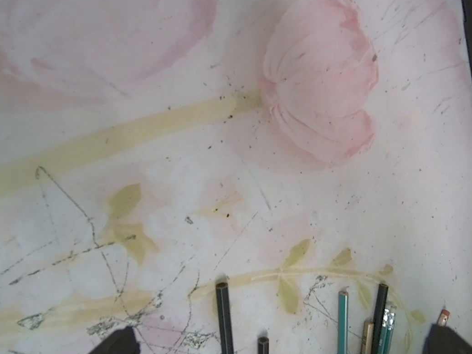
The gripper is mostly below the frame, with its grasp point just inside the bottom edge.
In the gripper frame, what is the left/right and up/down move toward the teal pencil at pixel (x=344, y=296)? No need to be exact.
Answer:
right: 0.05 metres and down: 0.10 metres
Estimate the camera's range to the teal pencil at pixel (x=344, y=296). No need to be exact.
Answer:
0.24 metres
